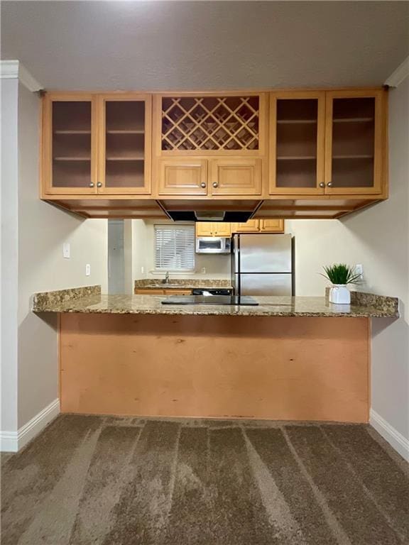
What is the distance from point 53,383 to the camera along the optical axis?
201 centimetres

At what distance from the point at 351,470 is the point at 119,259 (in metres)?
3.87

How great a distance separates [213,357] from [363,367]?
1104mm

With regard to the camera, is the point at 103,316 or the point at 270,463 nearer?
the point at 270,463

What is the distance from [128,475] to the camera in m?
1.45

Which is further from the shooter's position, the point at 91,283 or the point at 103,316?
the point at 91,283

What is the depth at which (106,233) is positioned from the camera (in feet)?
9.12

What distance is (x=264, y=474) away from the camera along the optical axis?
146cm

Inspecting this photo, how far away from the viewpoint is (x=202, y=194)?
1.80 meters

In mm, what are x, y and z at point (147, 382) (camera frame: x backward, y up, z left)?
(-2047, -843, 437)

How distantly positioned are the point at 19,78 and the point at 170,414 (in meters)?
2.44

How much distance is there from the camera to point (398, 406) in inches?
65.2

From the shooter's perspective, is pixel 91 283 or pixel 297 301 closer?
pixel 297 301

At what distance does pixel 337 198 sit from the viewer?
70.1 inches

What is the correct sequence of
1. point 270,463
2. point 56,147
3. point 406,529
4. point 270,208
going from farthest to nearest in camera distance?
point 270,208
point 56,147
point 270,463
point 406,529

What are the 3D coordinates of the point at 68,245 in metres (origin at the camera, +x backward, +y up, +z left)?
(-2.12, 0.21, 1.07)

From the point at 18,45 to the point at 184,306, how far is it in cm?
172

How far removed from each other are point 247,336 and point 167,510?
3.63 ft

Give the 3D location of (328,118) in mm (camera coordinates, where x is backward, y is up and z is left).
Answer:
(-1746, 1006, -807)

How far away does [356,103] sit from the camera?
177 cm

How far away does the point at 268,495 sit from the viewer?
1326 millimetres

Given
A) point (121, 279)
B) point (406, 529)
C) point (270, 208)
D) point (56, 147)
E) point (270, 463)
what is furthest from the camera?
point (121, 279)

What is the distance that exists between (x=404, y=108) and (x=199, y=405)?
2375 mm
